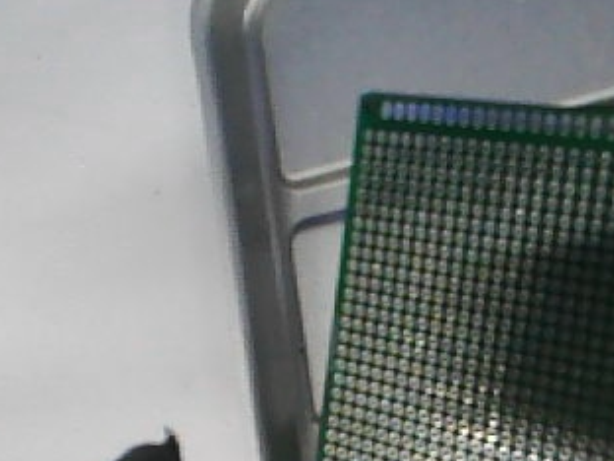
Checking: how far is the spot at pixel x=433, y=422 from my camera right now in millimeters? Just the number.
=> 160
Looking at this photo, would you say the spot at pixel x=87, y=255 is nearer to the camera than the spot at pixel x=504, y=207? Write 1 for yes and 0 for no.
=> 0
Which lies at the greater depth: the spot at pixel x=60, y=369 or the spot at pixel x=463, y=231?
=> spot at pixel x=60, y=369
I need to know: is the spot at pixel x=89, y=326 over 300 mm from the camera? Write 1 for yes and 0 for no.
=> 0
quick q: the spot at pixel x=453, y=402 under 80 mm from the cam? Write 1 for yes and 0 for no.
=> 0
